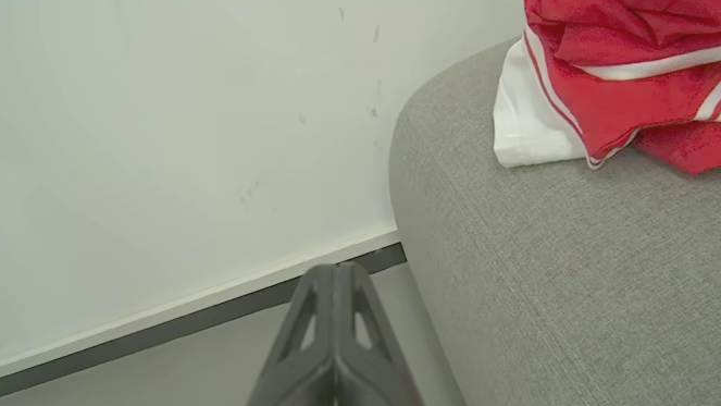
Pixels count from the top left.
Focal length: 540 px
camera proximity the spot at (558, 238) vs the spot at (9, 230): the spot at (558, 238)
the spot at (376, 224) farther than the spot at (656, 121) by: 51 cm
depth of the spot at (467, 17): 67 cm
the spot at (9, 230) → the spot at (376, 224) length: 51 cm
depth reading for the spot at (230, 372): 75 cm
